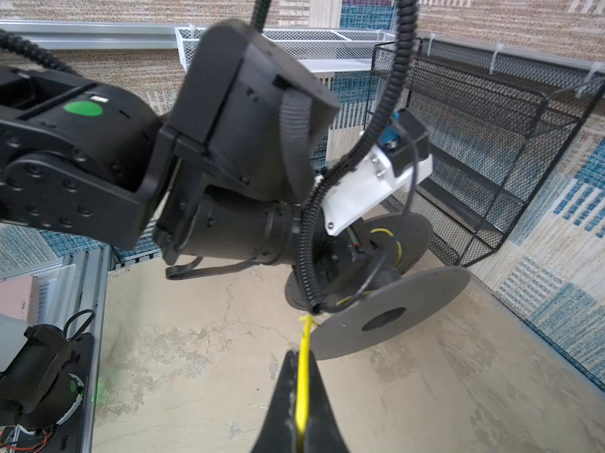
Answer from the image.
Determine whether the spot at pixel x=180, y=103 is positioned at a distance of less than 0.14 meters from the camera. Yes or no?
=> yes
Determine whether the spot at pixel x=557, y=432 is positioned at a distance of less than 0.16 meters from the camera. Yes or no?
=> no
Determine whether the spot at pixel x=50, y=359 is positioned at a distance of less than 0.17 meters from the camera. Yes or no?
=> no
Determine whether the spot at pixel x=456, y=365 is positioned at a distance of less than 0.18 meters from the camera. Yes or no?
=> no
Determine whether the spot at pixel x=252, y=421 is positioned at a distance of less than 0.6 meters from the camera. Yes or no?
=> yes
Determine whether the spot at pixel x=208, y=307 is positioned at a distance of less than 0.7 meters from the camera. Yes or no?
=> yes
